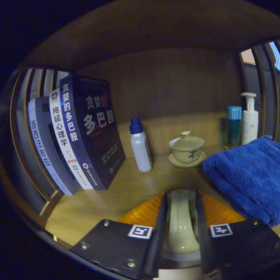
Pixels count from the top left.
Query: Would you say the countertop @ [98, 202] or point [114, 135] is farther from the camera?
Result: Point [114, 135].
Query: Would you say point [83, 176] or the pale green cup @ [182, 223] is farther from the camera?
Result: Point [83, 176].
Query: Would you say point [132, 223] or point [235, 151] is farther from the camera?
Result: Point [235, 151].
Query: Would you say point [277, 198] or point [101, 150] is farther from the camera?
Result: Point [101, 150].
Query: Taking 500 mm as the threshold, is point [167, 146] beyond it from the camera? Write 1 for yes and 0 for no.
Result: 0
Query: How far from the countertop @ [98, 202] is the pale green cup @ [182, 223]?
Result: 186 mm.
